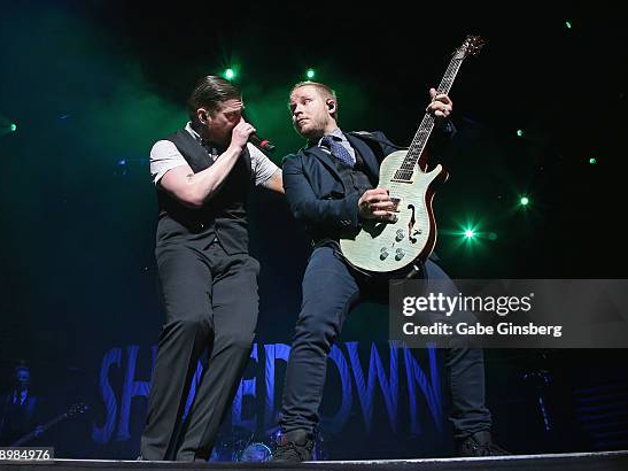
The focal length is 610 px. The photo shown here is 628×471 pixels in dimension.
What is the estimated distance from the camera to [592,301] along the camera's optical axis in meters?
6.70

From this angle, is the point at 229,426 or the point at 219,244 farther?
the point at 229,426

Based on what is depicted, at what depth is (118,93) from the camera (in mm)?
6916

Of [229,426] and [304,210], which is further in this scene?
[229,426]

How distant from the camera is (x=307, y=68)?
6866 millimetres

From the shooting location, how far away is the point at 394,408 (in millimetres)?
7996

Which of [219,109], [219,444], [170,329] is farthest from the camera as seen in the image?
[219,444]

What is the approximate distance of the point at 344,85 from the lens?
6.96m

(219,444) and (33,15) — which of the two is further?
(219,444)

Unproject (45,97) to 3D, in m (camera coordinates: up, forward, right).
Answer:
(1.53, 6.81, -2.97)

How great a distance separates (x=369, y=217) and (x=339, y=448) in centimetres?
576

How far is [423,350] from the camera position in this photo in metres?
8.39

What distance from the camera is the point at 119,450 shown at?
7749 mm

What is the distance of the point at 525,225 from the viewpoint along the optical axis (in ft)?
25.3

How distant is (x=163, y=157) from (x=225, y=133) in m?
0.38

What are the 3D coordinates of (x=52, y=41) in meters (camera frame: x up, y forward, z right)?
(2.02, 6.42, -2.73)

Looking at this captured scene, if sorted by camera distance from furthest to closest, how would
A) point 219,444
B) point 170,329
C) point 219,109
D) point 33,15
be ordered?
point 219,444
point 33,15
point 219,109
point 170,329

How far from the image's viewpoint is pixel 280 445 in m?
2.37

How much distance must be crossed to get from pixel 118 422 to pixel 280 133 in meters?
4.16

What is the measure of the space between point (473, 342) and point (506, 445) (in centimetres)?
585

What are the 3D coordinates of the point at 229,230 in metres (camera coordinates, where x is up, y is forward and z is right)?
(0.03, 3.02, -0.42)

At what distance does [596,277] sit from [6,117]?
6917 millimetres

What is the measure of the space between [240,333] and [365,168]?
112cm
